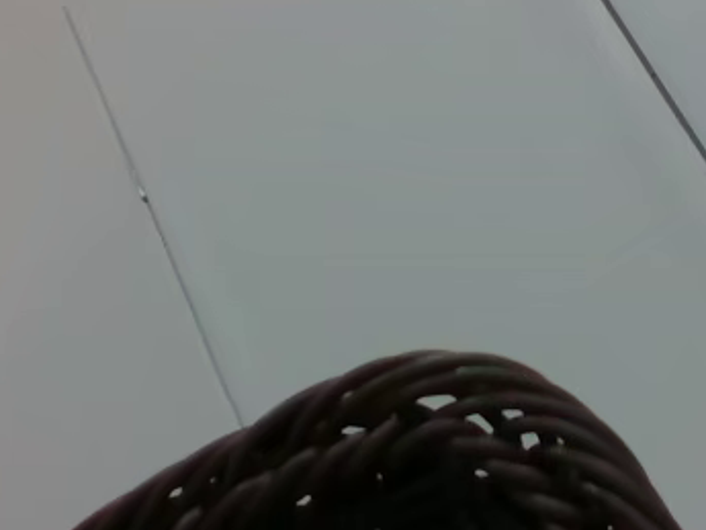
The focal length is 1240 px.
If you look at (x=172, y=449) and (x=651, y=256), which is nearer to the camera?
(x=651, y=256)

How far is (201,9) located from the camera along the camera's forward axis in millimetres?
867

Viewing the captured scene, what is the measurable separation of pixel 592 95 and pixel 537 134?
0.127ft

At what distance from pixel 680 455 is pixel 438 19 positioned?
0.931 ft

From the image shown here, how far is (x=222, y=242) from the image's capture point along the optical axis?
0.834 meters

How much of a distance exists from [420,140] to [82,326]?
34.5cm

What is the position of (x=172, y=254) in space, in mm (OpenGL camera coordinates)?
(-123, 7, -870)

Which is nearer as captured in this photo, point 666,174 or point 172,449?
point 666,174

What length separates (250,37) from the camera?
82.7 centimetres

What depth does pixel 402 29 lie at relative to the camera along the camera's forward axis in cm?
72.8

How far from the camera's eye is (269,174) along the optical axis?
0.802m

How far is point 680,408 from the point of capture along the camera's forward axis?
1.919ft

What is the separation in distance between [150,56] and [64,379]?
0.247 meters

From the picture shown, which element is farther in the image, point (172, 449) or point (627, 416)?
point (172, 449)

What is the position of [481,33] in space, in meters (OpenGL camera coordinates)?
(0.071, 0.128, -0.684)

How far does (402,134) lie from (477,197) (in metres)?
0.071

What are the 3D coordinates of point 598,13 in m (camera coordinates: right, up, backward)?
(0.125, 0.129, -0.630)

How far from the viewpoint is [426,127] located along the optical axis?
71.0 centimetres

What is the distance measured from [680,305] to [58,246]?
53.7 centimetres

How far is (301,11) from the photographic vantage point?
0.792 metres

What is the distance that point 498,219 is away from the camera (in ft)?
2.194
